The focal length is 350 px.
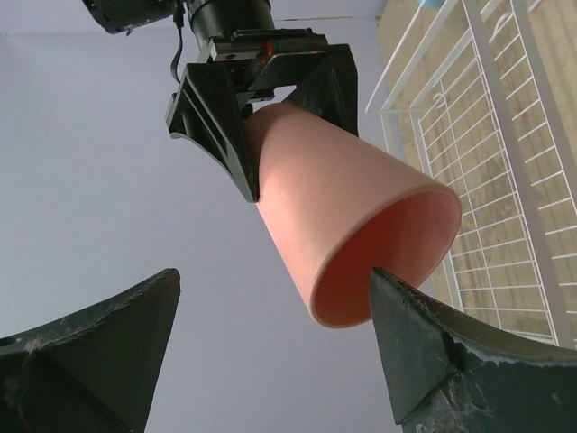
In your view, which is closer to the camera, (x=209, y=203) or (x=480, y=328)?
(x=480, y=328)

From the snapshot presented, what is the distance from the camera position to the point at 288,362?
67.3 cm

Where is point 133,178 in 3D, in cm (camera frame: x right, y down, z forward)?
(-33.6, -8.8, 73.8)

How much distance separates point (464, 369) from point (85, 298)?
2.484 ft

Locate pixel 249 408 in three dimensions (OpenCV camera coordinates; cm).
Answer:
(-8.1, 35.0, 64.7)

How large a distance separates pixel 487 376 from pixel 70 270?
78.6 centimetres

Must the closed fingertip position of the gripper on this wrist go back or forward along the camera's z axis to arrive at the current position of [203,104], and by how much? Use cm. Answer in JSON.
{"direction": "forward", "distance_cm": 4.3}

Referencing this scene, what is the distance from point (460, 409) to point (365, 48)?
0.953 m

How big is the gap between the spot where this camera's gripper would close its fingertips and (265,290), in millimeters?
570

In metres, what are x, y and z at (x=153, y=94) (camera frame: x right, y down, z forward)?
(-0.315, -0.283, 0.788)

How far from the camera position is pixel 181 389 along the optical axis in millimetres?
648

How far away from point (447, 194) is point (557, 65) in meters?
0.352

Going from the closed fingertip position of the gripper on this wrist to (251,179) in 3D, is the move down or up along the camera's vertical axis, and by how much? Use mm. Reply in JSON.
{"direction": "up", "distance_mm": 47}

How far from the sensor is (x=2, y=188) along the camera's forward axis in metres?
0.712

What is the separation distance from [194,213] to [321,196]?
61.7 cm

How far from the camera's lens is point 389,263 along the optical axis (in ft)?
0.611

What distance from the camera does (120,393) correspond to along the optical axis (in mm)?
97

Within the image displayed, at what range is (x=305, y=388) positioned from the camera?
2.173 ft

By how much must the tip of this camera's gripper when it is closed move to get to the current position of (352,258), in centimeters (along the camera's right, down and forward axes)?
(4.1, -0.4, 4.4)

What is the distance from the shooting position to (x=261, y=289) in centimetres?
70.4

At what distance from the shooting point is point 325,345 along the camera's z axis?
686 mm

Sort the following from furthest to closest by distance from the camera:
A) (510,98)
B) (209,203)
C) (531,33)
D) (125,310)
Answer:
(209,203) > (510,98) > (531,33) > (125,310)

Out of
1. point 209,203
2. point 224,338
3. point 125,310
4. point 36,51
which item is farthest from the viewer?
point 36,51

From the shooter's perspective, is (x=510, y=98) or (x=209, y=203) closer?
(x=510, y=98)

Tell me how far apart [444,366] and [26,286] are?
816mm

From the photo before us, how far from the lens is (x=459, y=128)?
564mm

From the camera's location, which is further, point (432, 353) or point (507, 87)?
point (507, 87)
